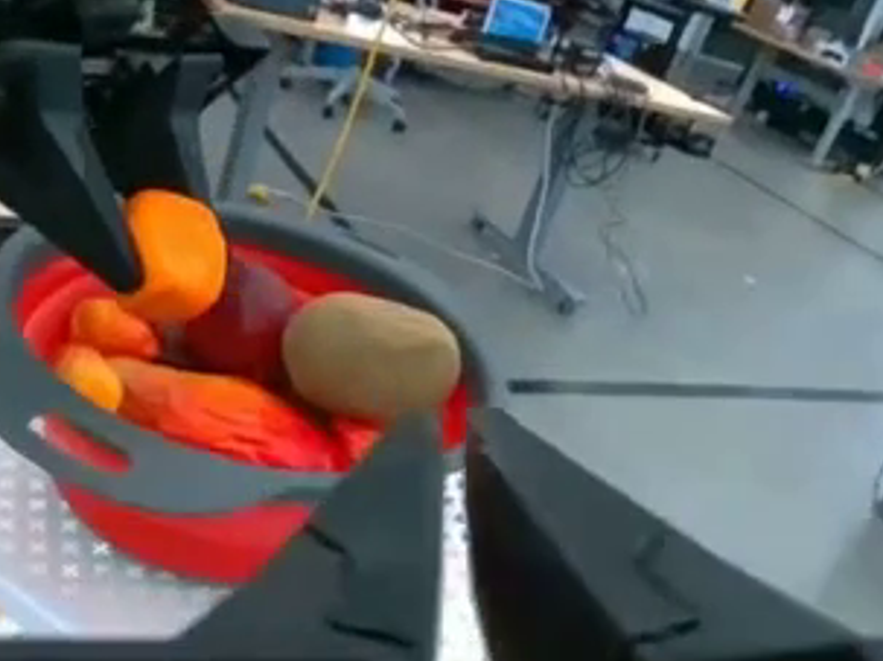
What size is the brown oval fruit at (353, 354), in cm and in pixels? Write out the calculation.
Physical size ≈ 7.0 cm
Opposite edges: (282, 339), (459, 377)
Apparent size = sqrt((459 - 282)^2 + (377 - 339)^2) = 181 px
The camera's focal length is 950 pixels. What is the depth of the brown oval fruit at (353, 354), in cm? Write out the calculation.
Distance = focal length * physical size / apparent size = 950 * 7.0 / 181 = 36.7 cm
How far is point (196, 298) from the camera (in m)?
0.310
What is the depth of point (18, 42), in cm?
27.6
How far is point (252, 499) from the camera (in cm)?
27.1
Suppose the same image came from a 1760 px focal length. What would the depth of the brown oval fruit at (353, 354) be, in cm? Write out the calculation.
Distance = focal length * physical size / apparent size = 1760 * 7.0 / 181 = 68.1 cm
